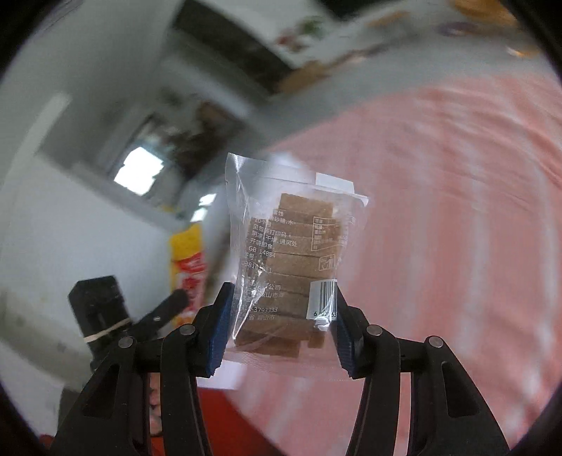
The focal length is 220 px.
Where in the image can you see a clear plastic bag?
(291,259)

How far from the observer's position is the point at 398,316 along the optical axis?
220mm

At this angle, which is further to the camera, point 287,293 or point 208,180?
point 208,180

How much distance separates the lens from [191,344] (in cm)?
7.5

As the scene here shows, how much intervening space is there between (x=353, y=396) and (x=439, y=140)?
0.40 metres

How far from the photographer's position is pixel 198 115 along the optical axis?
11.627ft

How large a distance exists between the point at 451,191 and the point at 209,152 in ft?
14.58

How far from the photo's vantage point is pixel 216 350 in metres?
0.08

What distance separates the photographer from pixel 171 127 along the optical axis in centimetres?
348.4

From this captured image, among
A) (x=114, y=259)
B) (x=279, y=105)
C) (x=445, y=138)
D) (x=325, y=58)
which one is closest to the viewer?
(x=445, y=138)

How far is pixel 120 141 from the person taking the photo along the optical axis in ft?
10.20

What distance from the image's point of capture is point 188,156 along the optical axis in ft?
12.76

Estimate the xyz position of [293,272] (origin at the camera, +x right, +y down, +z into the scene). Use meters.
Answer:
(0.008, 0.019, 0.108)

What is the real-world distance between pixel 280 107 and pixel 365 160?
9.063 feet

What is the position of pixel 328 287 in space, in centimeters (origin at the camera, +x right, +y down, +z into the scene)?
(2.5, 2.6, 10.5)

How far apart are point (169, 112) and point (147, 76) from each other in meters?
0.95

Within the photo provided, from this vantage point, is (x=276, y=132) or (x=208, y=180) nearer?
(x=276, y=132)

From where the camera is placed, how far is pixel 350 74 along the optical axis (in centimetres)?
170.8
